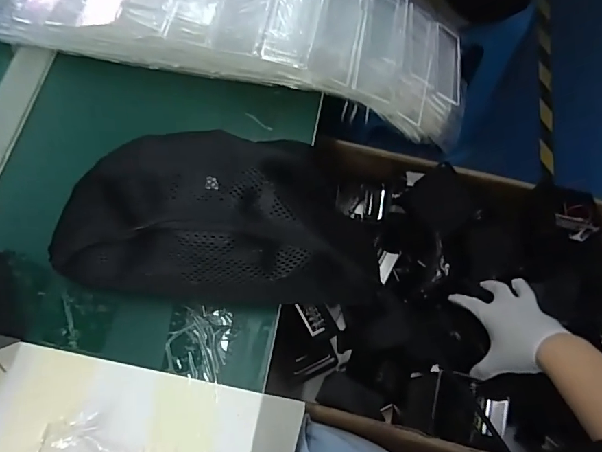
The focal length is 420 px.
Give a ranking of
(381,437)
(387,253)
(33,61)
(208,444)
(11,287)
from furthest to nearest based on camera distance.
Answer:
(387,253)
(381,437)
(33,61)
(11,287)
(208,444)

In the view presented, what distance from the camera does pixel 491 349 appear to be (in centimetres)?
53.9

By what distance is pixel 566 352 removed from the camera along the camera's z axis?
17.27 inches

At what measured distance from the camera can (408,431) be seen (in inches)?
20.93

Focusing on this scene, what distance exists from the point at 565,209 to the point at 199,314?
59.0cm

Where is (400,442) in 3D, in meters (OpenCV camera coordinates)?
(0.122, 0.269, 0.515)

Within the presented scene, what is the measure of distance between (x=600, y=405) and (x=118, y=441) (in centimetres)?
42.5

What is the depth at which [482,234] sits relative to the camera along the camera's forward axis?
2.243 feet

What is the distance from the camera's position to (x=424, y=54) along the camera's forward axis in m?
0.422

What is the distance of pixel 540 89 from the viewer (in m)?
1.311

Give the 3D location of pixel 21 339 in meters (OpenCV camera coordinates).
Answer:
(-0.240, 0.098, 0.347)

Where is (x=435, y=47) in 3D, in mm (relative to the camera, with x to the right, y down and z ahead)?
(133, -178, 437)

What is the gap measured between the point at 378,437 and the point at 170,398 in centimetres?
29.6

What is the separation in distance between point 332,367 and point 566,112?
1260 millimetres

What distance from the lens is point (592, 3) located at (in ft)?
4.464

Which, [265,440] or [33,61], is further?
[33,61]

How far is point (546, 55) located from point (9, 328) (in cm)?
149.8

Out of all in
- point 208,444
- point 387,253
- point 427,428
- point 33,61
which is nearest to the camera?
point 208,444

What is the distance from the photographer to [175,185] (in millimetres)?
331

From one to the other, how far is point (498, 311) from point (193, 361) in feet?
1.317

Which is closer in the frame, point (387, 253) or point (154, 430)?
point (154, 430)

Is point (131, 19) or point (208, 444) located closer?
point (208, 444)

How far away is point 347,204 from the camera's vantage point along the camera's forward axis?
717 millimetres
